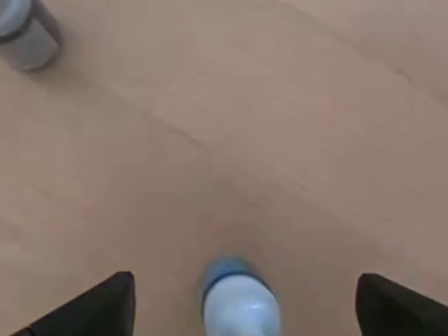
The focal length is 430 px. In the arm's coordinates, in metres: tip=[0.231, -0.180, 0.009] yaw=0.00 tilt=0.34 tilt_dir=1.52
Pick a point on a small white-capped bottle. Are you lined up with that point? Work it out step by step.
Small white-capped bottle: pixel (240, 310)
Going straight down, the gripper lands at: (252, 301)
Offset right in the image ≈ -0.005 m
Offset up in the image ≈ 0.001 m
Image right, in the arm's axes = (cos(yaw), sin(yaw)) = (cos(0.00), sin(0.00)) = (1.000, 0.000)
Image up, in the arm's axes = (-sin(yaw), cos(yaw)) = (0.000, 1.000)
Move = offset right · image right + offset up · image up = -0.005 · (1.000, 0.000) + 0.001 · (0.000, 1.000) = (-0.005, 0.001) m
New position = tip + move = (0.231, -0.180) + (-0.005, 0.001) = (0.226, -0.179) m
Length of the move = √((-0.005)² + 0.001²) = 0.005 m
Lined up (within 0.02 m)? 0.005 < 0.02, so yes
